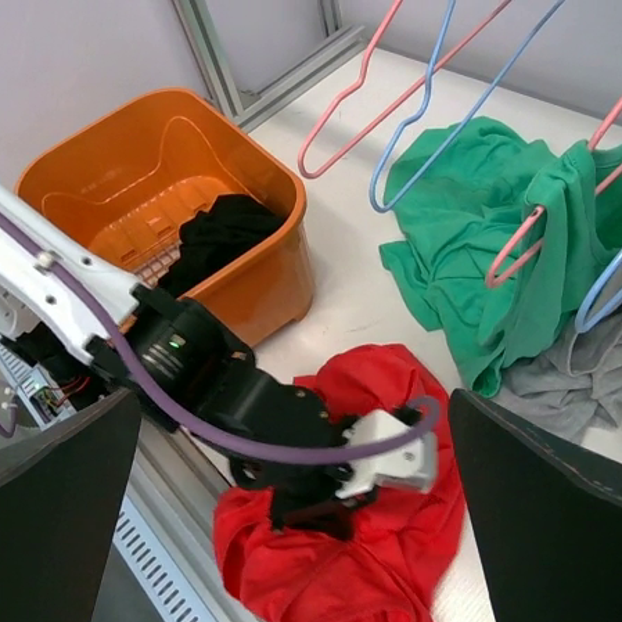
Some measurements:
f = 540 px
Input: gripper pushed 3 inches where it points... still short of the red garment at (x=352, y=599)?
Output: no
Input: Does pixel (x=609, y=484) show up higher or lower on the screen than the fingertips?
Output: lower
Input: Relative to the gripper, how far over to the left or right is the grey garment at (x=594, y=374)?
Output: right: 10.4 inches
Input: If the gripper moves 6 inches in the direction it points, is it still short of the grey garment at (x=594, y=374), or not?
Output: yes
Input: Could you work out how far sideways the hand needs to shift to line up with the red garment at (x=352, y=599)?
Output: right: 1.9 inches
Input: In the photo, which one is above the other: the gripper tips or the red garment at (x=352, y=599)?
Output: the gripper tips
